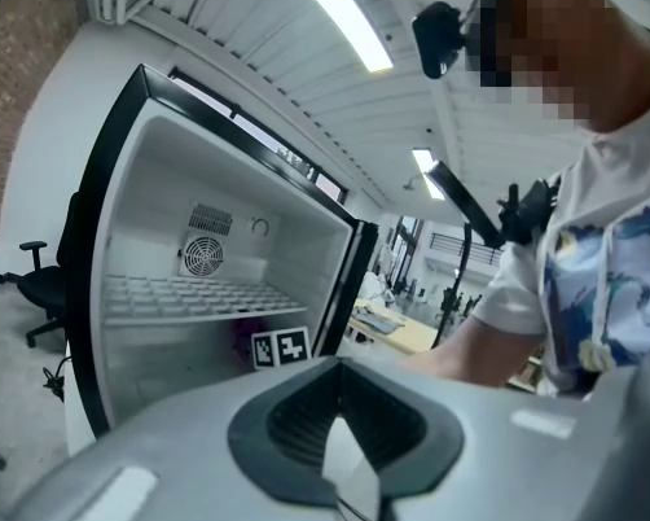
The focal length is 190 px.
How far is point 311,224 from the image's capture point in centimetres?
37.8

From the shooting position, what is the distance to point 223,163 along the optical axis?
0.566 feet

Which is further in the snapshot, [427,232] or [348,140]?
[427,232]

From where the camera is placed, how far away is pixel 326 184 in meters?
3.189

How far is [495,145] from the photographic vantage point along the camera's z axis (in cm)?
135.2

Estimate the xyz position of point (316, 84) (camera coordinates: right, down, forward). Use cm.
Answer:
(-9.7, -171.3, 155.1)

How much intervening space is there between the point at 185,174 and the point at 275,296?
10.29 inches

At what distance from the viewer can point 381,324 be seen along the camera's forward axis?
4.050 feet

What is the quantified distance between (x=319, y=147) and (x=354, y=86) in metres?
1.038

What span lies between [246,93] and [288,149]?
3.038ft

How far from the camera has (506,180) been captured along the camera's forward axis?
1.703 metres

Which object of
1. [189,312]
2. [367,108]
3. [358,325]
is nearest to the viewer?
[189,312]

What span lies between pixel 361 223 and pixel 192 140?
0.284 metres

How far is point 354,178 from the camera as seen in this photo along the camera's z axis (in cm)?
307.9

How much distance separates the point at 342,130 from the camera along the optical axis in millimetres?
2193

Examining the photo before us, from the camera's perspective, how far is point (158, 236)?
0.837 feet

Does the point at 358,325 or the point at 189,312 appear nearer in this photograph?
the point at 189,312

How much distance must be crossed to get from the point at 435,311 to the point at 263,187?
16.655 feet

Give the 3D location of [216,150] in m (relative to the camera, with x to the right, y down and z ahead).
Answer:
(-0.091, -0.092, 0.142)

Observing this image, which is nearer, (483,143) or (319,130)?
(483,143)

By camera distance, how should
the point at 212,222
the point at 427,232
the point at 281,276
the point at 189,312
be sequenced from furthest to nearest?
the point at 427,232, the point at 281,276, the point at 212,222, the point at 189,312

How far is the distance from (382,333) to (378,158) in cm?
240.5

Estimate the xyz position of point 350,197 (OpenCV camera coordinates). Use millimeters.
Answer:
(452, -1141, 3449)
